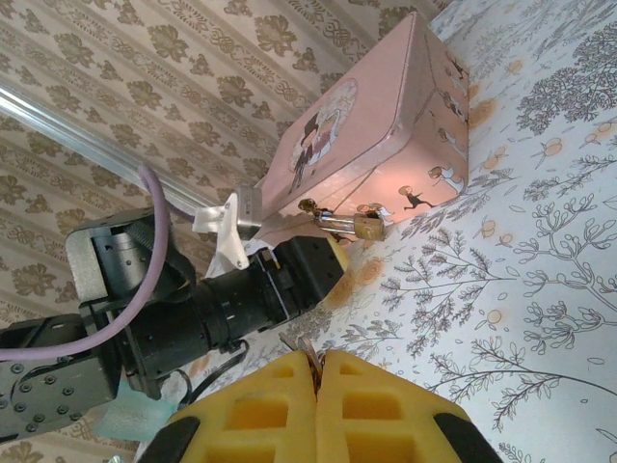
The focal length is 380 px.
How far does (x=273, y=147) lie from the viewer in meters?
0.797

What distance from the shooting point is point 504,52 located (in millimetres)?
355

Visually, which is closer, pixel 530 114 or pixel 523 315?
pixel 523 315

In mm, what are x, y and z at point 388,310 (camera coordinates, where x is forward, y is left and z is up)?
(310, -64, -65)

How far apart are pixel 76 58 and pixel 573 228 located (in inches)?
33.10

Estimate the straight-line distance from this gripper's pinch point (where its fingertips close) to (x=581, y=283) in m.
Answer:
0.179

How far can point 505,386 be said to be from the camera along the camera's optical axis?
0.205 m

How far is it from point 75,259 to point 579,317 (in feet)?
0.973

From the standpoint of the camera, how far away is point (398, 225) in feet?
1.174

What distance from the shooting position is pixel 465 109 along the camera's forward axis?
1.147ft

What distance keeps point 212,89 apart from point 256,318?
54.7 centimetres

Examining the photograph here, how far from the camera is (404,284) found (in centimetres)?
31.2

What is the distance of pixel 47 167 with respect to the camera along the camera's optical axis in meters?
0.809

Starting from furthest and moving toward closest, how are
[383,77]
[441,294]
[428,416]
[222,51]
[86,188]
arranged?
[86,188]
[222,51]
[383,77]
[441,294]
[428,416]

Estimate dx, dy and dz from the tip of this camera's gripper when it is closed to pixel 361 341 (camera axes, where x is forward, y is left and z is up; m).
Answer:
(0.225, -0.041, -0.058)

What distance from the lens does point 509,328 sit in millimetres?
219

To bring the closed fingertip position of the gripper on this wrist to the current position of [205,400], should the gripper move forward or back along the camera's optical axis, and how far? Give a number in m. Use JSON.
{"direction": "back", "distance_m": 0.022}

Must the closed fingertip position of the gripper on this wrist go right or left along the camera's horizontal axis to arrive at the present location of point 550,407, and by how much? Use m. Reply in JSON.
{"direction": "right", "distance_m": 0.117}

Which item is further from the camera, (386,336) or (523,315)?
(386,336)

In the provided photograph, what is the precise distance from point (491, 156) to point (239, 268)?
22.6 centimetres

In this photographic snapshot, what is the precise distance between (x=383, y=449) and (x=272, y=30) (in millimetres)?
650

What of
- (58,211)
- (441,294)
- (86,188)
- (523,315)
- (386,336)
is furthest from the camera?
(86,188)

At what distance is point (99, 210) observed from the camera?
2.762ft

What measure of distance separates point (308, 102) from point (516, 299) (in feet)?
1.830

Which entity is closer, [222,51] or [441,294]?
[441,294]

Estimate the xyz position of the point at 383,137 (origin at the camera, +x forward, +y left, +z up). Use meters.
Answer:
(0.278, -0.053, 0.069)

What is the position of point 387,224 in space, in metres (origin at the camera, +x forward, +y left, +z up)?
(0.366, -0.074, 0.007)
